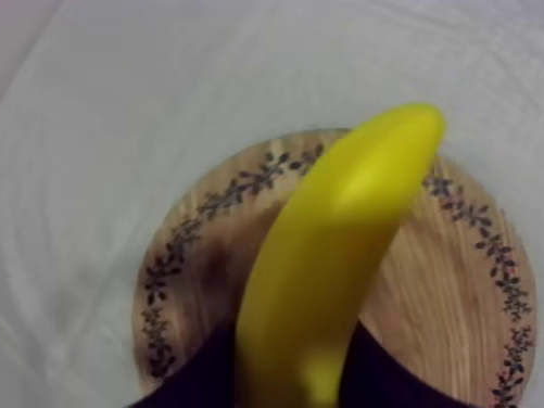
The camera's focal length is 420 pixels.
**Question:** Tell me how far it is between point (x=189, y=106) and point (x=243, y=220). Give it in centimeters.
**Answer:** 11.1 centimetres

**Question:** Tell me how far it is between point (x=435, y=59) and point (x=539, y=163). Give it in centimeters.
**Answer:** 12.4 centimetres

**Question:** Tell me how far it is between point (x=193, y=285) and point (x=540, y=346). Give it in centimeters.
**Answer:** 29.6 centimetres

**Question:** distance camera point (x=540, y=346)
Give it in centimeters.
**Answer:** 28.5 centimetres

